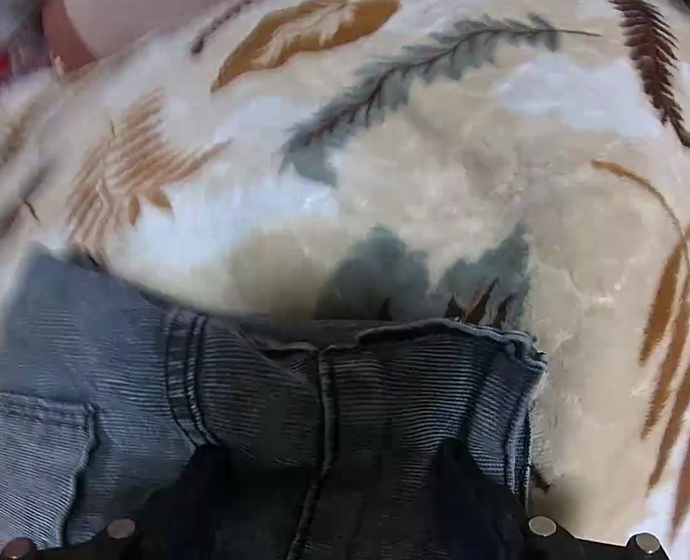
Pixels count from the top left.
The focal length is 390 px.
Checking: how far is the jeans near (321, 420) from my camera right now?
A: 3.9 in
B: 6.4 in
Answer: A: 3.9 in
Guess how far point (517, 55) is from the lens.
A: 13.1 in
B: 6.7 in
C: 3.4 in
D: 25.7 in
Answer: B: 6.7 in
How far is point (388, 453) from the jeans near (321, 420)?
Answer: 0.8 in
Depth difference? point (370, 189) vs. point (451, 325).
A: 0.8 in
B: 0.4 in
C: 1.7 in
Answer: C: 1.7 in
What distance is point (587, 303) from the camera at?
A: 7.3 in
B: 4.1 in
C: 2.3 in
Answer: B: 4.1 in
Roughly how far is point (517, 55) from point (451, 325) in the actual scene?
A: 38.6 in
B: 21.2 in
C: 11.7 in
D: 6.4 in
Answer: D: 6.4 in
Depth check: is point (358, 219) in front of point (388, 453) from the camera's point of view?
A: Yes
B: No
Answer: B: No
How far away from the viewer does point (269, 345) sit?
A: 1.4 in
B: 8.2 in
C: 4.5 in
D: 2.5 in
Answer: C: 4.5 in
